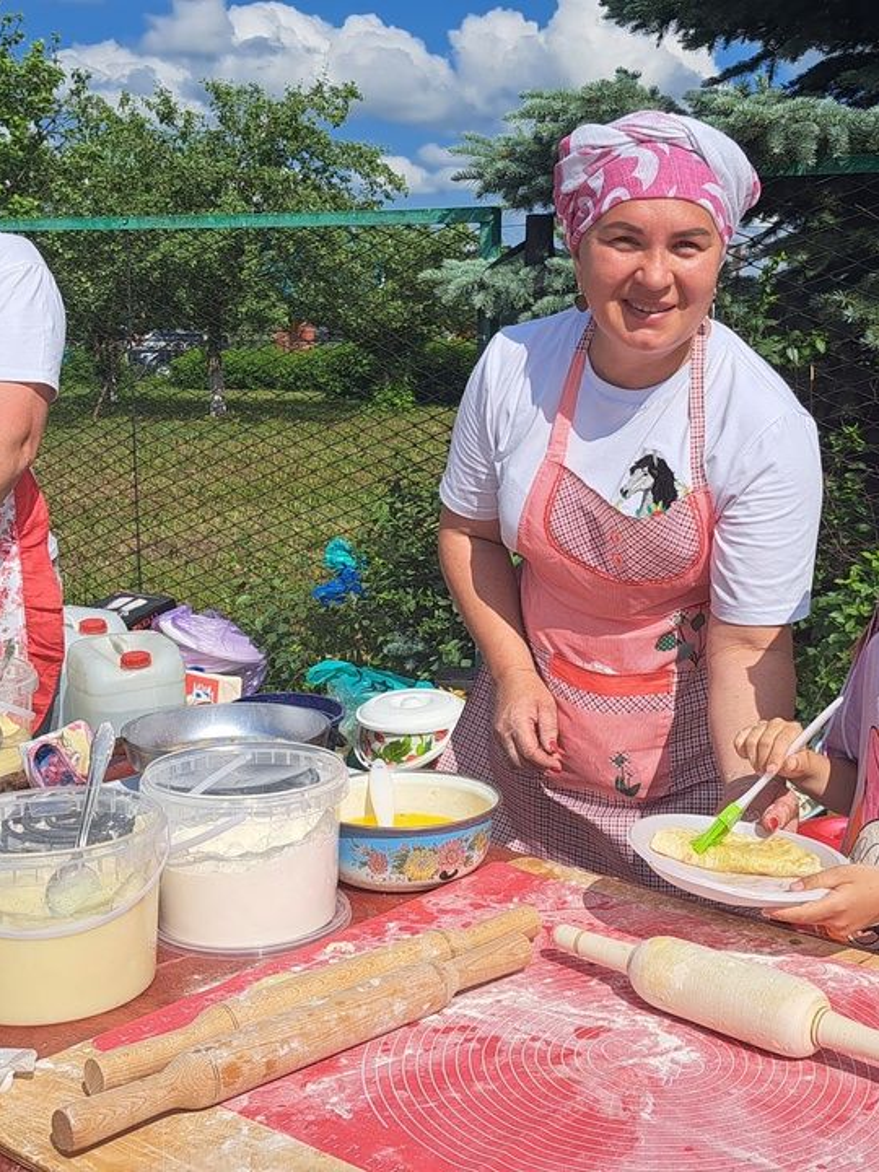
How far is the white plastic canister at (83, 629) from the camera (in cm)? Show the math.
Edge pixels: (73, 604), (59, 726)
True span ≈ 24.7 cm
Apparent span = √((73 - 59)² + (726 - 604)²) = 123 px
Focal length ≈ 1310 px
Distance from the camera = focal length · true span / apparent span = 1310 · 24.7 / 123 = 263.1 cm
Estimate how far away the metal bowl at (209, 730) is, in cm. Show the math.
Edge pixels: (121, 742), (328, 716)
True span ≈ 32.1 cm
Apparent span = √((328 - 121)² + (742 - 716)²) = 209 px
Distance from the camera = focal length · true span / apparent span = 1310 · 32.1 / 209 = 201.2 cm
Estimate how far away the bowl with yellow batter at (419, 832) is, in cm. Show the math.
Edge pixels: (338, 831), (492, 831)
True span ≈ 21.0 cm
Apparent span = 492 - 338 = 154 px
Distance from the camera = focal length · true span / apparent span = 1310 · 21.0 / 154 = 178.6 cm
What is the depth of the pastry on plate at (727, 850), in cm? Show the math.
Edge pixels: (651, 846), (820, 863)
True span ≈ 22.5 cm
Apparent span = √((820 - 651)² + (863 - 846)²) = 170 px
Distance from the camera = focal length · true span / apparent span = 1310 · 22.5 / 170 = 173.4 cm
